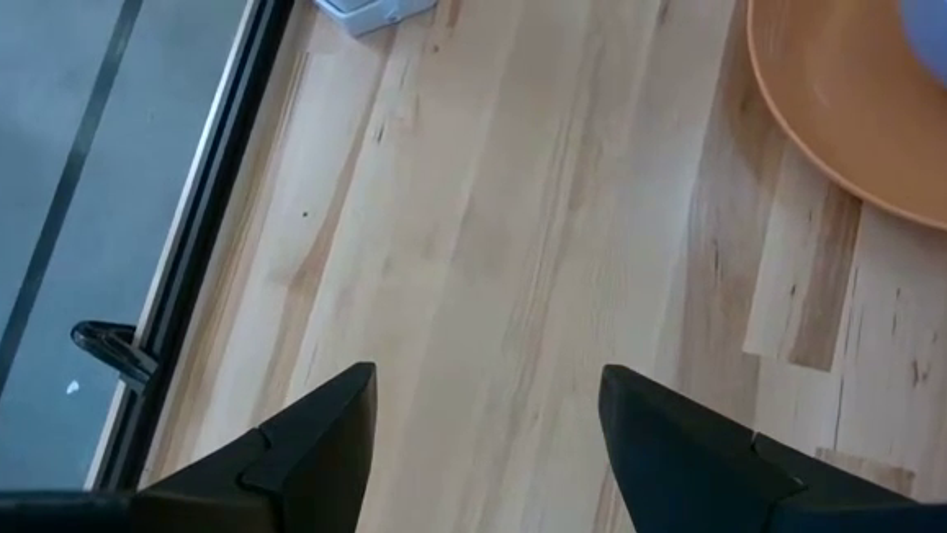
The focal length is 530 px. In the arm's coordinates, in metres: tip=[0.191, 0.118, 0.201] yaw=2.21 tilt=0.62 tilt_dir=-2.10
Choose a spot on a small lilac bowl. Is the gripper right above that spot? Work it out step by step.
Small lilac bowl: pixel (942, 58)
Spot straight below the gripper: (569, 406)
Error right in the picture ≈ 0.195 m
Error up in the picture ≈ 0.167 m
Picture right, in the arm's axes = (cos(yaw), sin(yaw)) = (cos(2.21), sin(2.21)) = (-0.597, 0.803)
Picture up, in the arm's axes = (-sin(yaw), cos(yaw)) = (-0.803, -0.597)
Move = error right × picture right + error up × picture up = 0.195 × (-0.597, 0.803) + 0.167 × (-0.803, -0.597) = (-0.251, 0.057) m
Goal = tip + move = (0.191, 0.118) + (-0.251, 0.057) = (-0.060, 0.175) m
Distance to move = √((-0.251)² + 0.057²) = 0.257 m
Lined up (within 0.02 m)? 0.257 ≥ 0.02, so no
